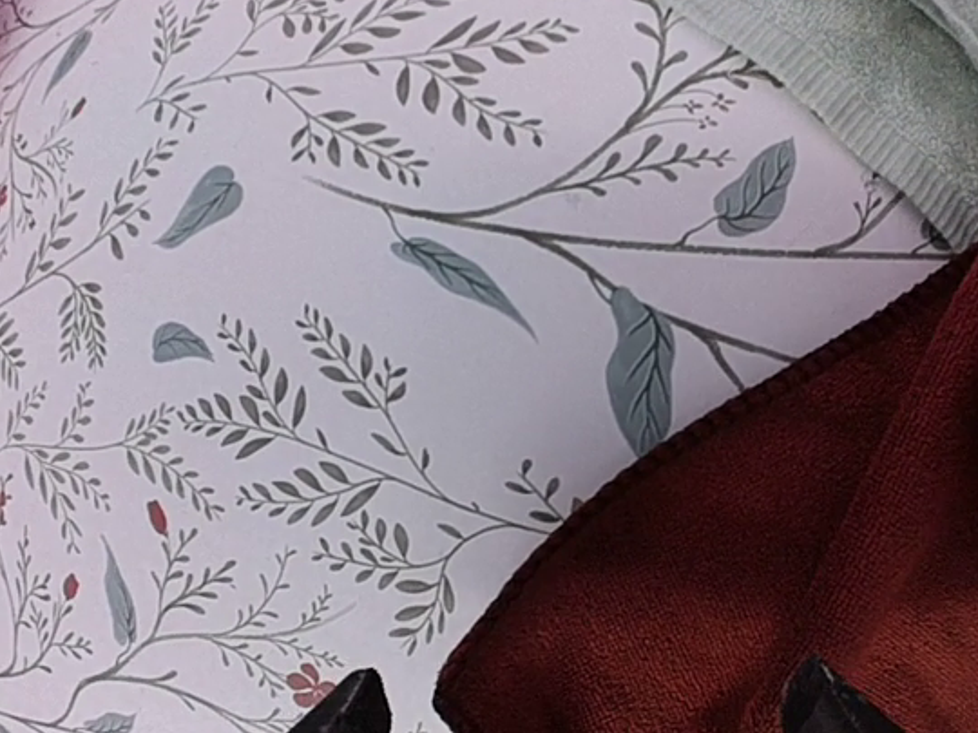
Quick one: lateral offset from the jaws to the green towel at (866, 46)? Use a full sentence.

In the left-right direction, the green towel at (866, 46) is displaced from the claw by 75mm to the right.

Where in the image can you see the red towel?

(866, 552)

